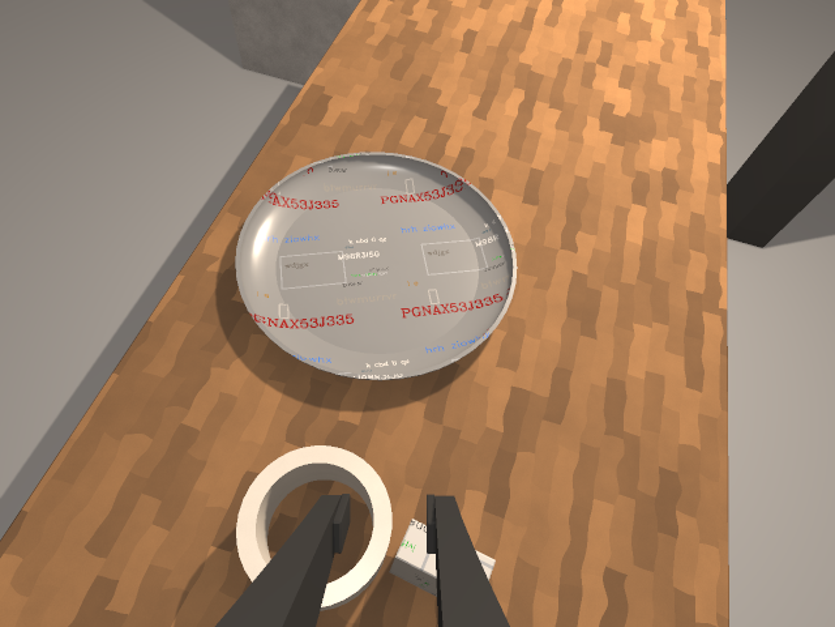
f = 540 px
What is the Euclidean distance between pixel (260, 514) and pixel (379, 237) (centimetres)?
28

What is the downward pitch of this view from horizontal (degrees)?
59

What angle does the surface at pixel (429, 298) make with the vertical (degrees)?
90

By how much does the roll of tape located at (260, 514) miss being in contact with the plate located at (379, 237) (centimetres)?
7

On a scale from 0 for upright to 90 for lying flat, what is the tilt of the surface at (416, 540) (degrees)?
90

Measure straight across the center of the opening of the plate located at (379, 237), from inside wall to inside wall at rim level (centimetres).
25

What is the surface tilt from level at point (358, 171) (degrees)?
29

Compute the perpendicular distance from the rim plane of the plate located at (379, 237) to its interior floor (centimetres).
2

